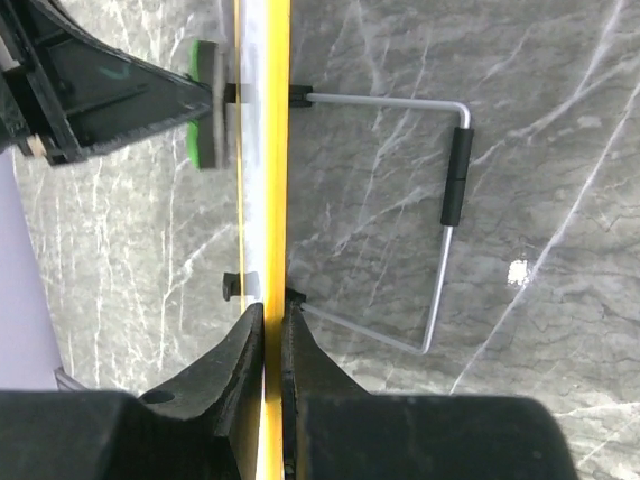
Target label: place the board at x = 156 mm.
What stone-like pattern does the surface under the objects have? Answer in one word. Marble
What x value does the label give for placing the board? The label gives an x value of 156 mm.
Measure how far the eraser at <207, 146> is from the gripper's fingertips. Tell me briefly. approx 15.3 cm
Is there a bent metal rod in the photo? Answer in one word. Yes
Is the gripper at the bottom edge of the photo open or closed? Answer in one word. Closed
